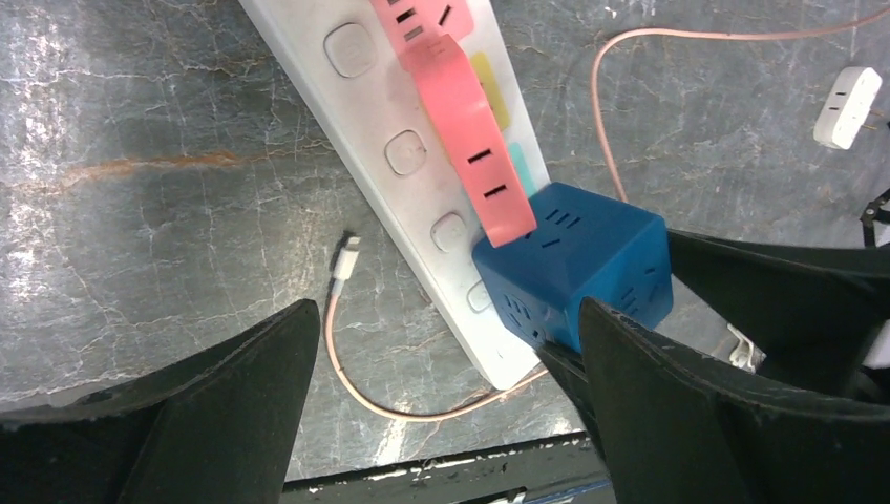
does the gripper need to shift right to line up with the white plug located at (845, 110)
Return a boolean.
Answer: true
Operator question: is the blue plug located at (591, 254) on the right of the gripper? Return a boolean.
Answer: true
How far must the jaws travel forward to reach the level of the blue plug located at (591, 254) in centimeters?
Answer: Close to 3 centimetres.
Quick check: fingertips to the white plug located at (845, 110), along the approach axis, how far in centimeters?
Answer: The white plug located at (845, 110): 26 centimetres.
